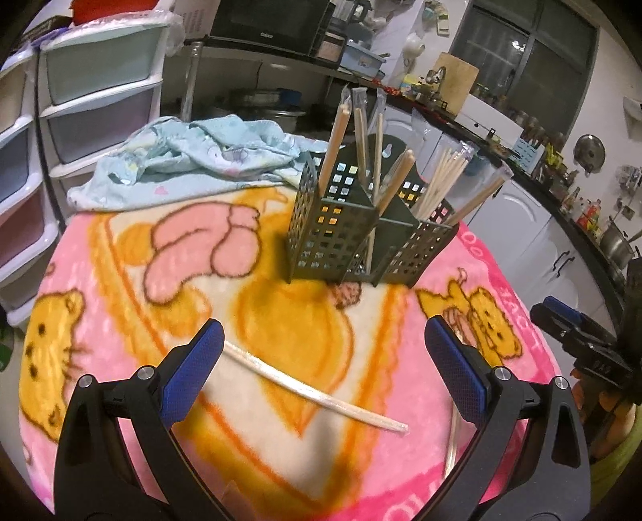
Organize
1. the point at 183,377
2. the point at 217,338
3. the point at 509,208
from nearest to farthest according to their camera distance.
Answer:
the point at 183,377 < the point at 217,338 < the point at 509,208

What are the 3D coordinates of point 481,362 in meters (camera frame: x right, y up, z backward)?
(0.057, -0.038, -0.068)

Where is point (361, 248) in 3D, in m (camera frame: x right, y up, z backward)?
(0.042, 0.007, -0.253)

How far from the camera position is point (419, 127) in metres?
1.210

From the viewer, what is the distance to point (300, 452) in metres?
0.147

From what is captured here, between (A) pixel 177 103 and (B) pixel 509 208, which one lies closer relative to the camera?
(A) pixel 177 103

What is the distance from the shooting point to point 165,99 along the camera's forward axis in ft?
2.164

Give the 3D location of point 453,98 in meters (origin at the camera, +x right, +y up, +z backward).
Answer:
(0.984, 1.167, -1.370)

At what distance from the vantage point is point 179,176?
330 mm

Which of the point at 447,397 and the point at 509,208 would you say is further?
the point at 509,208

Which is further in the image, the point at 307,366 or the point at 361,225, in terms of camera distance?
the point at 361,225

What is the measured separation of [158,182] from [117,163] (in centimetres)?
10.0

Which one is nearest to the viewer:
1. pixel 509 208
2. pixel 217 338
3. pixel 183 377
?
pixel 183 377

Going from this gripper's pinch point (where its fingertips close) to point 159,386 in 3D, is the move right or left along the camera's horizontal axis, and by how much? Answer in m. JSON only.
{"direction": "left", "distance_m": 0.052}

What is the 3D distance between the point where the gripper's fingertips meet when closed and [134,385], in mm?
97

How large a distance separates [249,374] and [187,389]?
0.124 m

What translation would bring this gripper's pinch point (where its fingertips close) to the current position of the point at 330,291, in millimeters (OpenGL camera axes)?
(11, -6, -144)

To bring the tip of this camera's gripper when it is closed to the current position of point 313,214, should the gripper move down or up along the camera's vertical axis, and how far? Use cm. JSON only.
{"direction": "up", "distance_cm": 7.0}

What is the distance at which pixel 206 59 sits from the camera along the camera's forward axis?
679mm

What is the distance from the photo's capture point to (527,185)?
0.976m

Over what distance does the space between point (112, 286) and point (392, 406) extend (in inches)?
11.89

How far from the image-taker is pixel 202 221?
28.7cm

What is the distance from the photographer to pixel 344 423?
174mm

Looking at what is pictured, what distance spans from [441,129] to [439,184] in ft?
3.913

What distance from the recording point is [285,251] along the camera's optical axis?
29.7 cm

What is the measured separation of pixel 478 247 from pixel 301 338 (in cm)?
47.3

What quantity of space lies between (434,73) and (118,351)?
5.975ft
